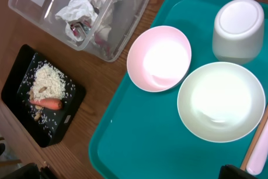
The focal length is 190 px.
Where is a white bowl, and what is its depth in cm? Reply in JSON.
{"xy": [220, 102], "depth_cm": 31.1}
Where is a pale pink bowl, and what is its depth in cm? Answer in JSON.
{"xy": [158, 58], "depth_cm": 37.1}
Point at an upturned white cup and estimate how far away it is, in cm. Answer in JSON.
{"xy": [239, 29], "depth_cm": 24.3}
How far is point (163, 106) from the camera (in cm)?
36.6
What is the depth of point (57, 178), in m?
0.482
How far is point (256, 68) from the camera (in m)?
0.301
